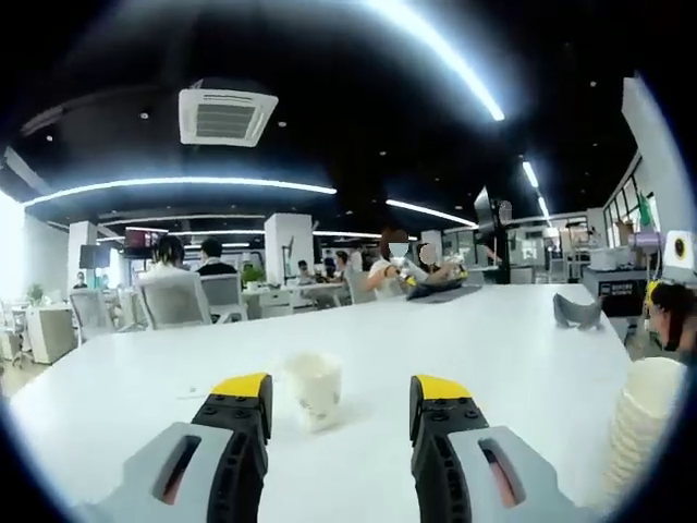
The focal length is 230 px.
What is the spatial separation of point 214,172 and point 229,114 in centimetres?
162.4

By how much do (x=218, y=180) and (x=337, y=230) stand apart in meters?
3.02

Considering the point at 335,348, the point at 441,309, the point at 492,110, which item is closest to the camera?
the point at 335,348

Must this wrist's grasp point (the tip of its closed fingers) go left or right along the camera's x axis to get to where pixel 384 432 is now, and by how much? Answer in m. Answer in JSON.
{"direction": "right", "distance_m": 0.046}

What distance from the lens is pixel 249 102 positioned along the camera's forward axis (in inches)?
58.33

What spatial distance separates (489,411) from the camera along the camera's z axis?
211 mm

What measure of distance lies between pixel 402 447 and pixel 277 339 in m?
0.51

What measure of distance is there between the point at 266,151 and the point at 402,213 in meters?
3.41

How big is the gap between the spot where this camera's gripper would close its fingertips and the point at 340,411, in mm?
199

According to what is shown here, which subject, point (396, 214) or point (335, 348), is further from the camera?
point (396, 214)

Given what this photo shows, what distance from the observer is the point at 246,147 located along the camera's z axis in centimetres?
245.4

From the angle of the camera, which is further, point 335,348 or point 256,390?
point 335,348

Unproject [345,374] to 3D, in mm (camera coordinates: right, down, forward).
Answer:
(-3, 181, 386)

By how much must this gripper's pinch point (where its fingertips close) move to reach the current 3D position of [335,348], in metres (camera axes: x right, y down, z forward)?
(-0.025, 0.129, 0.408)

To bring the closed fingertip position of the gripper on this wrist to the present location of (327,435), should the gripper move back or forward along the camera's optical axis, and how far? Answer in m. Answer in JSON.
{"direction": "forward", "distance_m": 0.093}

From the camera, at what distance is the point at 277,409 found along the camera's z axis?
0.890ft

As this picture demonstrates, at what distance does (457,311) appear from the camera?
80.2 cm

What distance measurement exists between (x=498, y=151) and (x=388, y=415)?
384.8cm

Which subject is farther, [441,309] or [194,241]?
[194,241]

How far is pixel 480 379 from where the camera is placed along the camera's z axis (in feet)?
0.97

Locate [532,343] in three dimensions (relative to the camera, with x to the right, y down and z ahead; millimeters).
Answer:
(409, 156, 372)

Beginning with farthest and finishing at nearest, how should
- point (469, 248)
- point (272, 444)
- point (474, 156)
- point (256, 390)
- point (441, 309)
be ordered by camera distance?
1. point (469, 248)
2. point (474, 156)
3. point (441, 309)
4. point (272, 444)
5. point (256, 390)

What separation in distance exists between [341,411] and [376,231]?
16.756ft

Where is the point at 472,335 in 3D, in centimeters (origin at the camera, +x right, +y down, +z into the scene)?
(31.9, 15.8, 51.4)

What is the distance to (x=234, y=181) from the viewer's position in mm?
3190

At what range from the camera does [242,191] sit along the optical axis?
374.5 centimetres

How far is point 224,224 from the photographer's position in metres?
5.17
